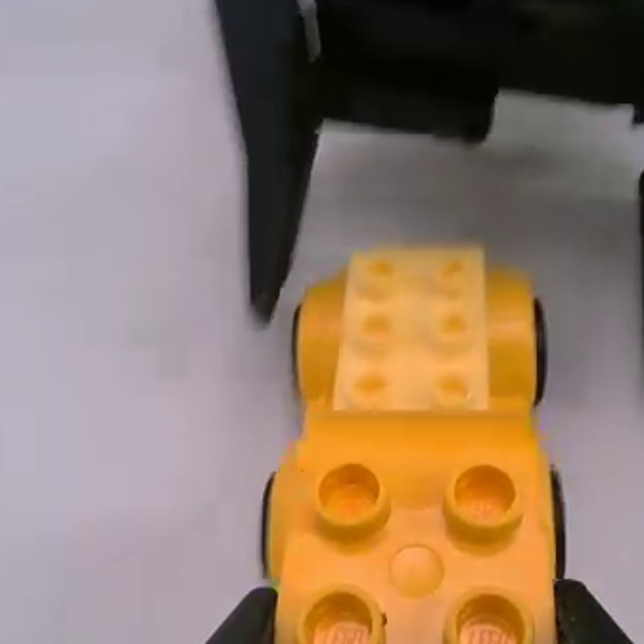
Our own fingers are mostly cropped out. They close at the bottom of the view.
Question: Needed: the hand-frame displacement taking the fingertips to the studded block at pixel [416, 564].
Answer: The move is 1 mm left, 12 mm up and 2 mm back.

